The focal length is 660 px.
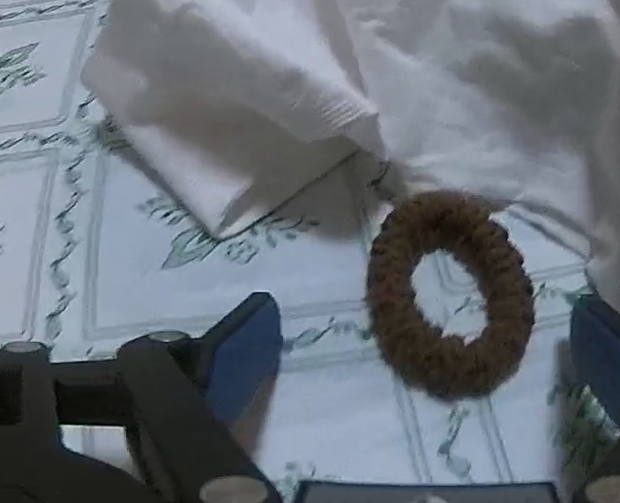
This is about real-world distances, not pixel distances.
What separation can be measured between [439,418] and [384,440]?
0.015m

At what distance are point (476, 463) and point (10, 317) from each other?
0.133 meters

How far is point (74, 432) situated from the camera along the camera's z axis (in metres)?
0.155

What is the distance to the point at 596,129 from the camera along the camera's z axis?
16.9 cm

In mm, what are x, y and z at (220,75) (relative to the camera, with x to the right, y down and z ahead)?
(-24, -45, 166)

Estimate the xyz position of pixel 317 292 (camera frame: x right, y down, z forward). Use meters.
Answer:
(0.002, 0.011, 0.180)

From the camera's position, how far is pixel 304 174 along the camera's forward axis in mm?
194

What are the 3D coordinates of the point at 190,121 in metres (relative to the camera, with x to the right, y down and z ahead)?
(-0.035, -0.036, 0.185)

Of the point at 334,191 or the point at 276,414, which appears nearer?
the point at 276,414

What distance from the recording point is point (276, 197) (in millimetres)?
193

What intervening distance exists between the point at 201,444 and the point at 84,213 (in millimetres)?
139

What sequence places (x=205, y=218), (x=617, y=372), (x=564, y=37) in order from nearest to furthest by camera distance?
(x=617, y=372) → (x=564, y=37) → (x=205, y=218)

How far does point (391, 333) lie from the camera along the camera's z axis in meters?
0.160

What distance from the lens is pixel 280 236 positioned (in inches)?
7.54

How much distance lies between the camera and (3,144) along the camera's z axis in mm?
218

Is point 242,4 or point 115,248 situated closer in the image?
point 242,4

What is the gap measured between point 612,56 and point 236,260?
0.386 ft

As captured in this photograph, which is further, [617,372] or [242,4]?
[242,4]

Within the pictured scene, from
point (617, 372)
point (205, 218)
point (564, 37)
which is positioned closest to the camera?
point (617, 372)

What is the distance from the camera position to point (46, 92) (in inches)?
9.22

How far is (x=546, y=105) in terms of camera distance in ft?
0.566

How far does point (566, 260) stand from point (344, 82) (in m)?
0.082

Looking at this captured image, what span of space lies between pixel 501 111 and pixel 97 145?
13.3 cm
